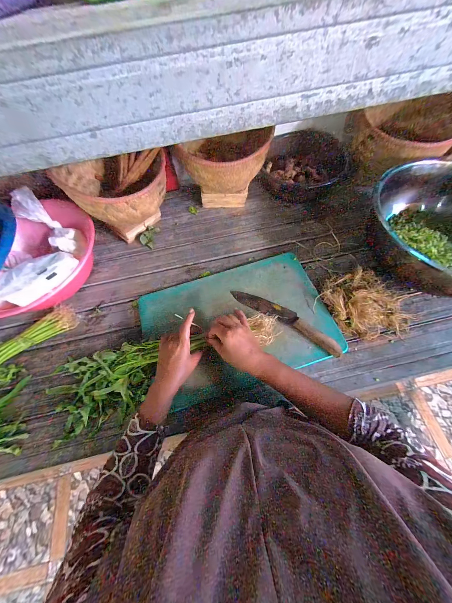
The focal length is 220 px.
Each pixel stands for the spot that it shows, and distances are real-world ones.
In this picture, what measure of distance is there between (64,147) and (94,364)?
17.00 inches

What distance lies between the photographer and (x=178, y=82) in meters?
0.173

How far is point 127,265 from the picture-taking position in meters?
0.645

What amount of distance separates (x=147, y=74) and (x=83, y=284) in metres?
0.564

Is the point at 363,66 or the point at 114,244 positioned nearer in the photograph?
the point at 363,66

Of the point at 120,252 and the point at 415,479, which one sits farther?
the point at 120,252

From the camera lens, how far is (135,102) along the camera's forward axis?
0.584 ft

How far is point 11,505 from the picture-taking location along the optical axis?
3.802 feet

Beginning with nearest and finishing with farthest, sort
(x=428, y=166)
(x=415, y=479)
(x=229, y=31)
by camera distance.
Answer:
(x=229, y=31) < (x=415, y=479) < (x=428, y=166)

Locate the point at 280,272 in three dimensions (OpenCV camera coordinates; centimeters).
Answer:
(14.4, -7.8, 58.2)

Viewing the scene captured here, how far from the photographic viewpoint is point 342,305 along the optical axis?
51.8 cm

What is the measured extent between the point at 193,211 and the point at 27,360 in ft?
1.994

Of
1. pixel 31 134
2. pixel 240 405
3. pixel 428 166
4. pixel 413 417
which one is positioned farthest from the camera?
pixel 413 417

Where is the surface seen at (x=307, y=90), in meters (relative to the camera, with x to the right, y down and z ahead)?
(0.072, -0.187, 0.194)

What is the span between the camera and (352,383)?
0.478 metres

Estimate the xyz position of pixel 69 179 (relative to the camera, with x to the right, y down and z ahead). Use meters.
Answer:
(-0.420, -0.328, 0.584)

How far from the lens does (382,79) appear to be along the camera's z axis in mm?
199

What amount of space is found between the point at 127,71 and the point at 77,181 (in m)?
0.589

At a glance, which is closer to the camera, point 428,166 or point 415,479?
point 415,479

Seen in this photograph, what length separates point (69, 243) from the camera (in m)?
0.607

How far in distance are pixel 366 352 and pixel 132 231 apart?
0.711m

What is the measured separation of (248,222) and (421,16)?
531mm

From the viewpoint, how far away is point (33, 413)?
0.466 meters
